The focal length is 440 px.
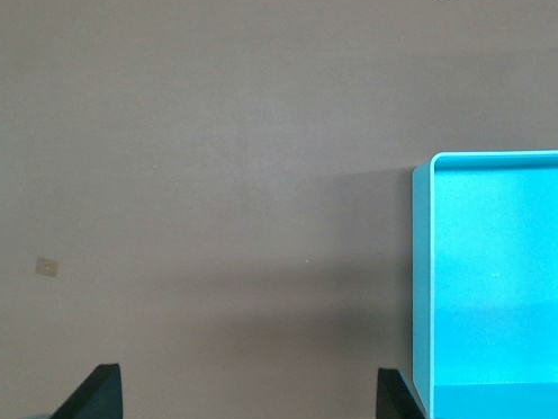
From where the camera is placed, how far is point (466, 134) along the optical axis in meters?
0.566

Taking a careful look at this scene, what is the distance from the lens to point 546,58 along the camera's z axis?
1.835ft

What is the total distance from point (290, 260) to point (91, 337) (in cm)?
29.0

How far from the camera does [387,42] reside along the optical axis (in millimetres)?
562

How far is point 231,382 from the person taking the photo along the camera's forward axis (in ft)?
1.917

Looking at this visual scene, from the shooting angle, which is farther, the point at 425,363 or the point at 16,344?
the point at 16,344

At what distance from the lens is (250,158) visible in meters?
0.571

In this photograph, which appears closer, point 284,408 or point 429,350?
point 429,350

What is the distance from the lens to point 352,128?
1.862 feet

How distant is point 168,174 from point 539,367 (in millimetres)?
559

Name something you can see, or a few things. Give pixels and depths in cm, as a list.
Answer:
- empty bin (422, 286): 51.6 cm

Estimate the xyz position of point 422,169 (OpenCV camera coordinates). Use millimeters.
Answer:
(168, -47, 509)

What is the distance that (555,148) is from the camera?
0.565m

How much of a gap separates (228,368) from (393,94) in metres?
0.424

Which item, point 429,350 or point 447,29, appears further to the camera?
point 447,29

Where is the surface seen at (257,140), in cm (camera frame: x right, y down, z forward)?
(-2.9, -9.0, 57.0)

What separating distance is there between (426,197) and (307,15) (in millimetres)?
280

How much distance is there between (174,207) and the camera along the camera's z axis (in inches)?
22.66
